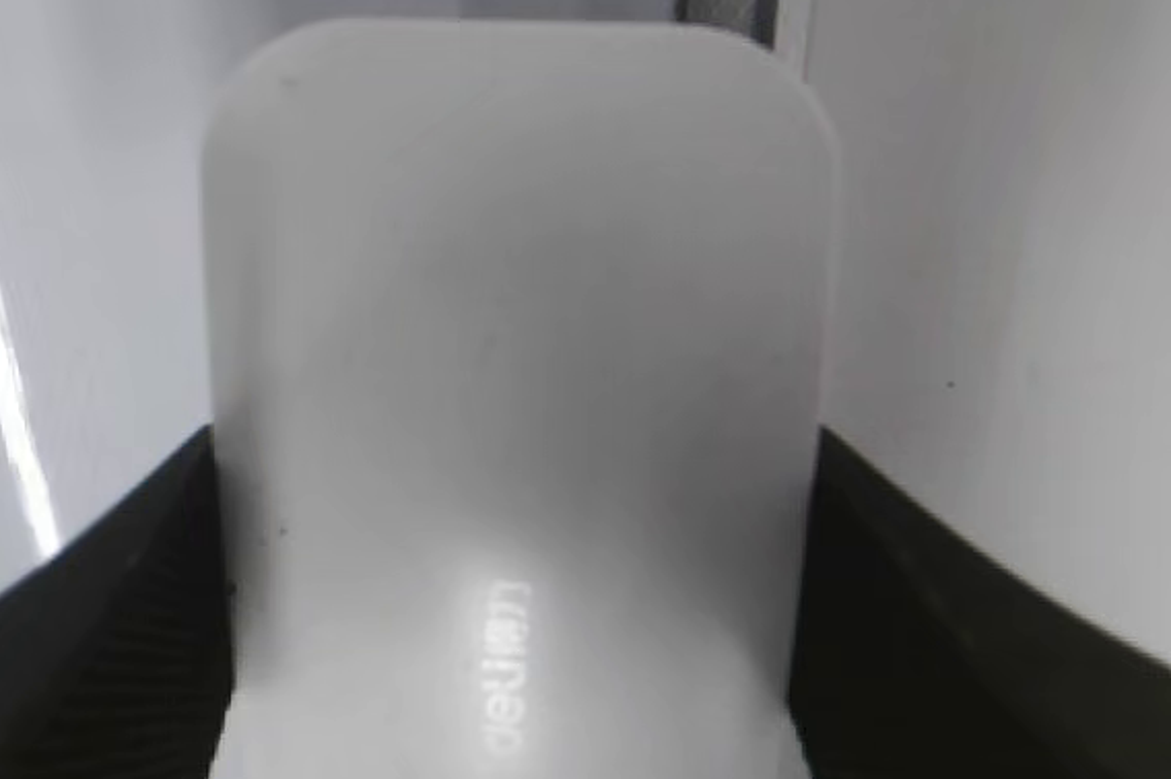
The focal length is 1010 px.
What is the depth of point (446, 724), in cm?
10.6
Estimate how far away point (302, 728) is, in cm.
10.6
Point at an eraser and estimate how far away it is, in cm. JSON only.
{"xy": [512, 400], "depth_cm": 9.7}
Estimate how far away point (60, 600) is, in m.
0.081
